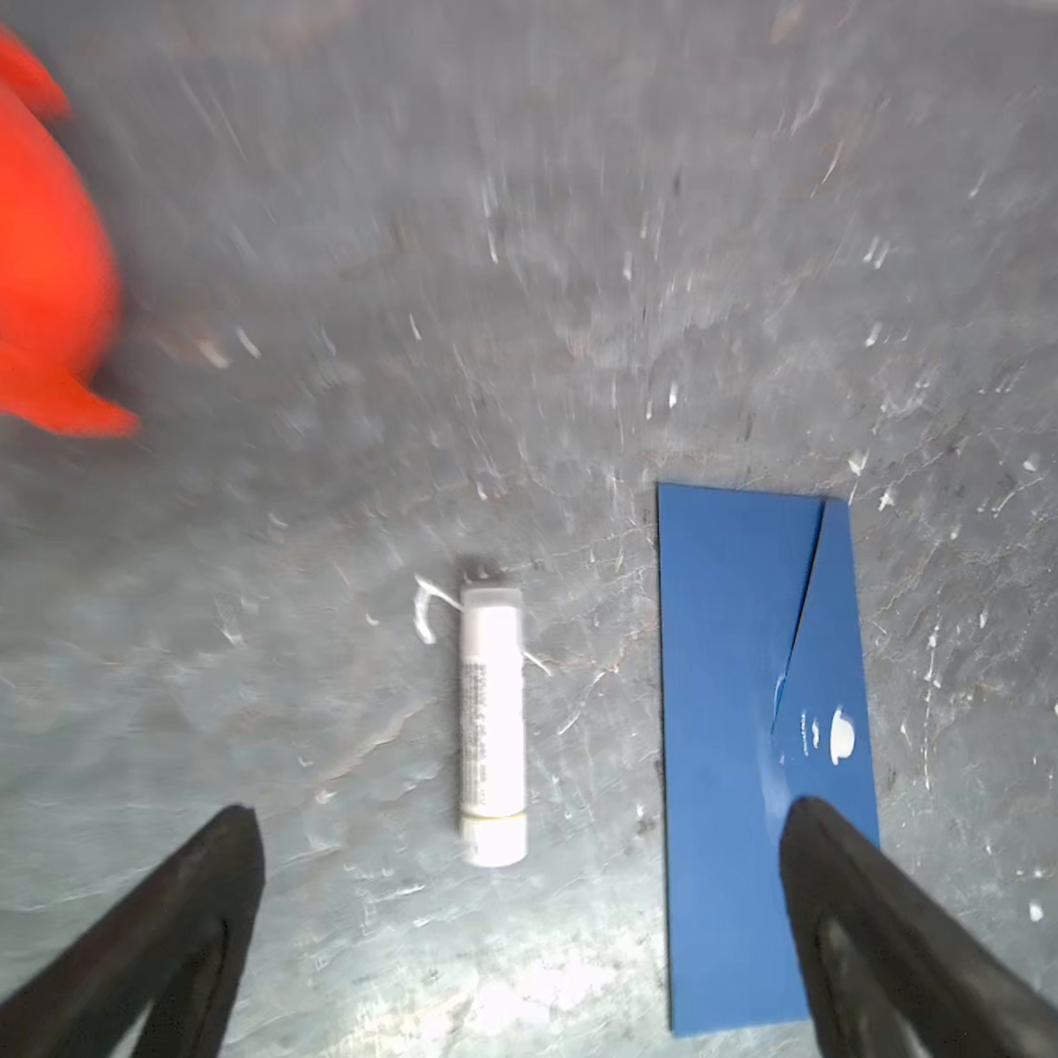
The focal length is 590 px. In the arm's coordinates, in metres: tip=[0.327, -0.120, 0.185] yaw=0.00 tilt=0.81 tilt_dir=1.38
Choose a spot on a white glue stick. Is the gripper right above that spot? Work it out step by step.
White glue stick: pixel (490, 633)
Spot straight below the gripper: (436, 766)
Gap right in the picture ≈ 0.019 m
Gap up in the picture ≈ 0.048 m
Picture right, in the arm's axes = (cos(yaw), sin(yaw)) = (cos(0.00), sin(0.00)) = (1.000, 0.000)
Picture up, in the arm's axes = (-sin(yaw), cos(yaw)) = (0.000, 1.000)
Move = gap right * picture right + gap up * picture up = 0.019 * (1.000, 0.000) + 0.048 * (0.000, 1.000) = (0.019, 0.048) m
Target = tip + move = (0.327, -0.120) + (0.019, 0.048) = (0.346, -0.072) m
Length of the move = sqrt(0.019^2 + 0.048^2) = 0.052 m
Lined up (within 0.02 m)? 0.052 >= 0.02, so no
